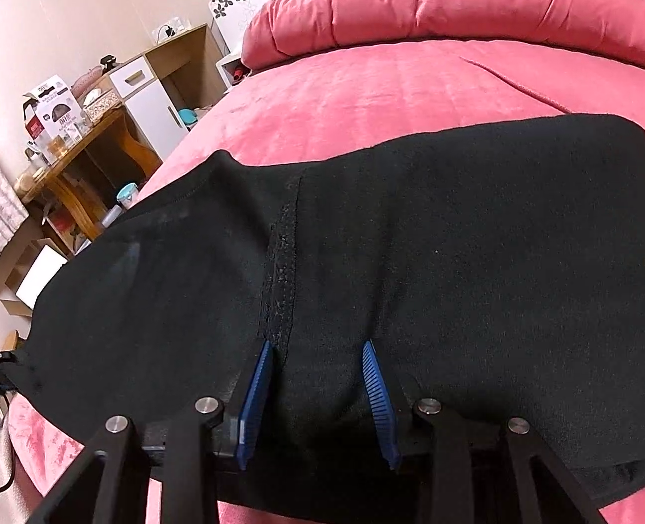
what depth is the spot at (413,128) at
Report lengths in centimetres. 24.1 centimetres
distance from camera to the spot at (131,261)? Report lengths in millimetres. 223 millimetres
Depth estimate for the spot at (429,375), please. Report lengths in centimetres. 10.6 centimetres
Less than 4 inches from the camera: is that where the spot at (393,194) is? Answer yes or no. no
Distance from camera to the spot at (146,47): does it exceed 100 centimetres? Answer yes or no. yes
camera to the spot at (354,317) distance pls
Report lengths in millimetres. 129 millimetres
